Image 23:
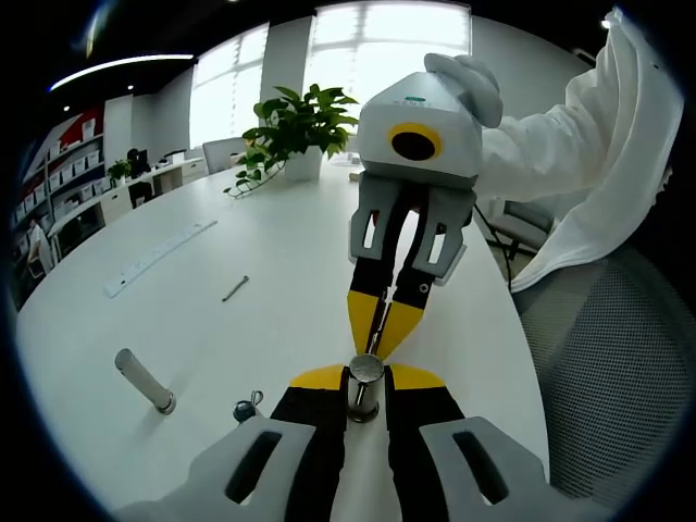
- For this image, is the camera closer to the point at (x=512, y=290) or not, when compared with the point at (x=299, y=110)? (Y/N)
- Y
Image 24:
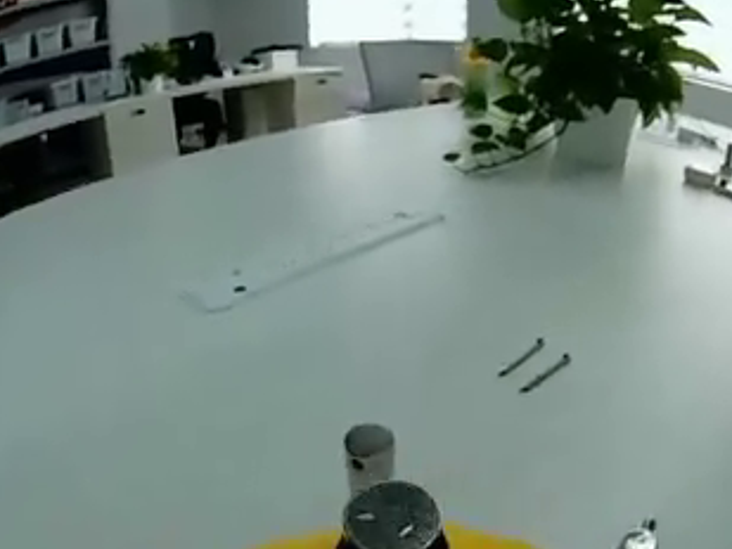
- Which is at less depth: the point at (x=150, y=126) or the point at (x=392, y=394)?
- the point at (x=392, y=394)
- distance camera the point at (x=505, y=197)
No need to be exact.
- 63 centimeters
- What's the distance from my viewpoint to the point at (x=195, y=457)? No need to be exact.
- 26 centimeters
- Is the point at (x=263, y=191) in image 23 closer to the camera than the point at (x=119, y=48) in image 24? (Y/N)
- Y
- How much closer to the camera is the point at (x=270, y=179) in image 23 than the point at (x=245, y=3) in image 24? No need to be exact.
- 377 centimeters
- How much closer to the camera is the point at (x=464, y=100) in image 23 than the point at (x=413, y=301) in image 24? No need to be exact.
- 31 centimeters
